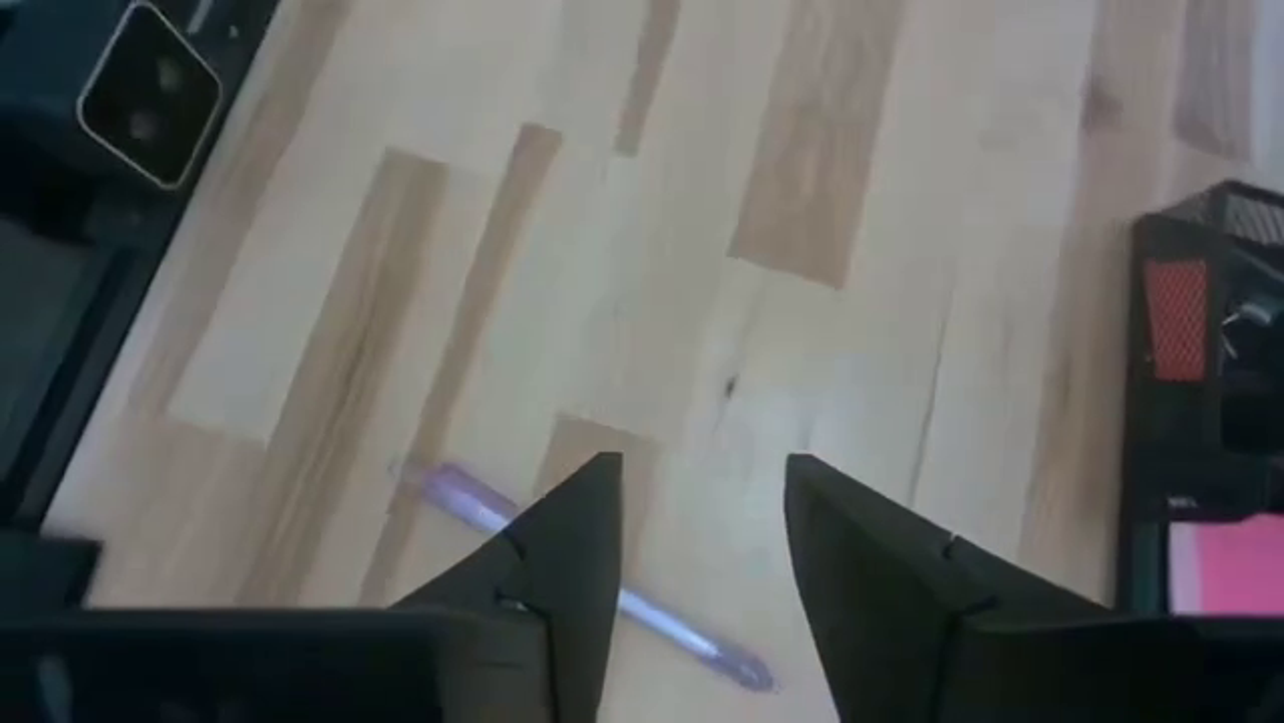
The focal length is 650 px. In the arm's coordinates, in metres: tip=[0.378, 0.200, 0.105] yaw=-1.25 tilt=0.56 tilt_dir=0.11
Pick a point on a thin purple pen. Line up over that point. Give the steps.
Thin purple pen: at (456, 491)
Spot straight below the gripper: (631, 484)
Error right in the picture ≈ -0.059 m
Error up in the picture ≈ -0.002 m
Picture right, in the arm's axes = (cos(yaw), sin(yaw)) = (cos(-1.25), sin(-1.25)) = (0.315, -0.949)
Picture up, in the arm's axes = (-sin(yaw), cos(yaw)) = (0.949, 0.315)
Move = error right × picture right + error up × picture up = -0.059 × (0.315, -0.949) + (-0.002) × (0.949, 0.315) = (-0.020, 0.055) m
Goal = tip + move = (0.378, 0.200) + (-0.020, 0.055) = (0.358, 0.255) m
Distance to move = √((-0.020)² + 0.055²) = 0.059 m
Already lined up (within 0.02 m)? 0.059 ≥ 0.02, so no
